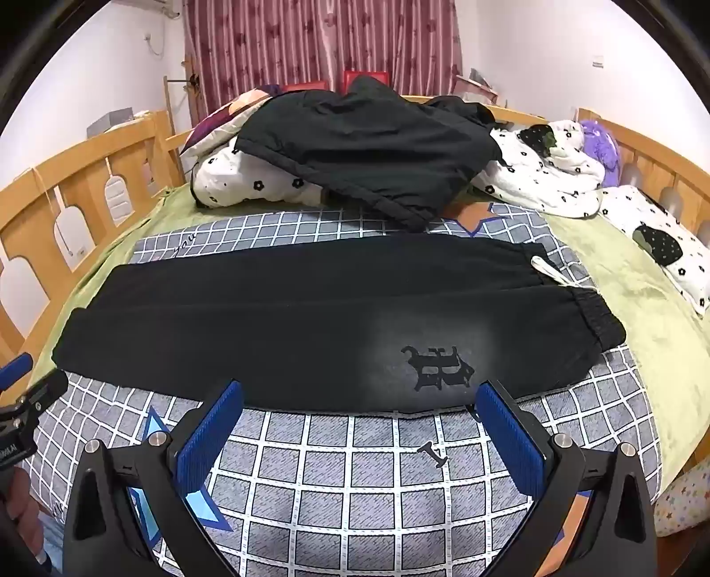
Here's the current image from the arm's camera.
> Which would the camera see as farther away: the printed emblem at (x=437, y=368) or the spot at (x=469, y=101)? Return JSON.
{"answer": "spot at (x=469, y=101)"}
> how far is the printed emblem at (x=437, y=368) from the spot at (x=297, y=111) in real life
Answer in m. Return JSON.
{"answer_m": 0.577}
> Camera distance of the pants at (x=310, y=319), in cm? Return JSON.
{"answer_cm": 31.5}
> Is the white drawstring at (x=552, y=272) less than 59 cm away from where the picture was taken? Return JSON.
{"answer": true}
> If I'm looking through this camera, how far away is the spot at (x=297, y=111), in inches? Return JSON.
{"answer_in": 19.1}
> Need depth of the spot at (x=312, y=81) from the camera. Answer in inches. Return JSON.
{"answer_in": 65.6}
